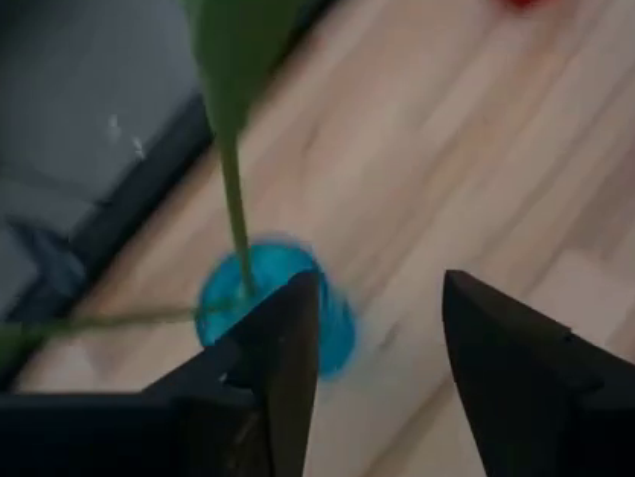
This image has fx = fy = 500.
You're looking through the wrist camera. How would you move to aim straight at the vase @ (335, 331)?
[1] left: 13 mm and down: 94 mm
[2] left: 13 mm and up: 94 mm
[1]
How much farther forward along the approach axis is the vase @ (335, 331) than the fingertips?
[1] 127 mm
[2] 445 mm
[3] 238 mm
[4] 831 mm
[1]
